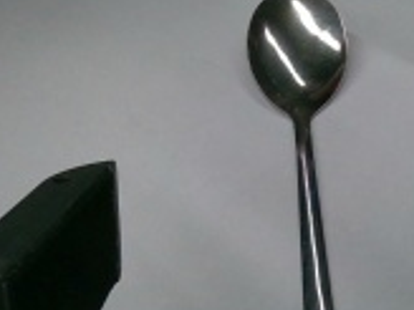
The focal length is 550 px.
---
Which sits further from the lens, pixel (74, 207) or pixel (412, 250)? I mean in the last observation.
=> Pixel (412, 250)
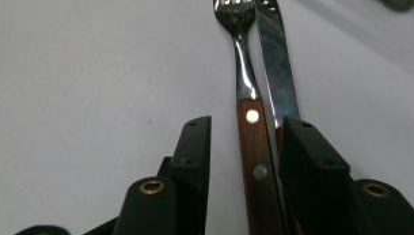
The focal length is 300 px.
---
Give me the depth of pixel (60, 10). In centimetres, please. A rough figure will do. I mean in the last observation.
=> About 18 centimeters
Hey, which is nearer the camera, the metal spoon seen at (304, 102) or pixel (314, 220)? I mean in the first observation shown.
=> Pixel (314, 220)
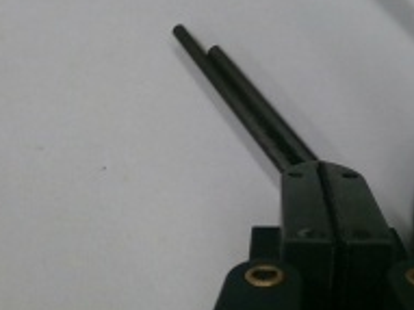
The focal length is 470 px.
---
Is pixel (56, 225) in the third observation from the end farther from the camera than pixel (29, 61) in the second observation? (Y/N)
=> N
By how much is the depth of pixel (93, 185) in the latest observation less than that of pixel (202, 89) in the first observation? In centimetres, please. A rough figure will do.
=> 6 centimeters
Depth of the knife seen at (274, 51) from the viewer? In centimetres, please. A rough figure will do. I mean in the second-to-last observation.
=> About 16 centimeters
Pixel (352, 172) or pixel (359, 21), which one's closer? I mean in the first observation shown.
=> Pixel (352, 172)
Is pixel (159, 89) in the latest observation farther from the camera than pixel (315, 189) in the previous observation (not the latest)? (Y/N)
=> Y
